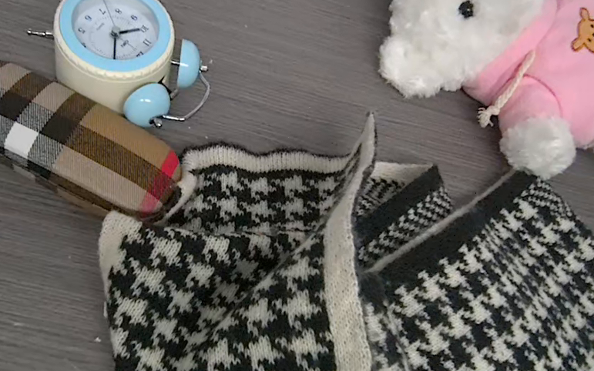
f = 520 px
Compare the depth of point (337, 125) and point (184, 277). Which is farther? Point (337, 125)
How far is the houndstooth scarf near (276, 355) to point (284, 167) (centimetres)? Roughly 16.0 cm
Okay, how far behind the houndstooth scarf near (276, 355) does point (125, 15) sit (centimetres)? Roughly 9.4 cm
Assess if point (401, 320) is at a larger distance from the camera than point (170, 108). No
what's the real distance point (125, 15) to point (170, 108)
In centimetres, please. Roughly 7.2 cm
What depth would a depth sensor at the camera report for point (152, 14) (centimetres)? Roughly 37.1 cm
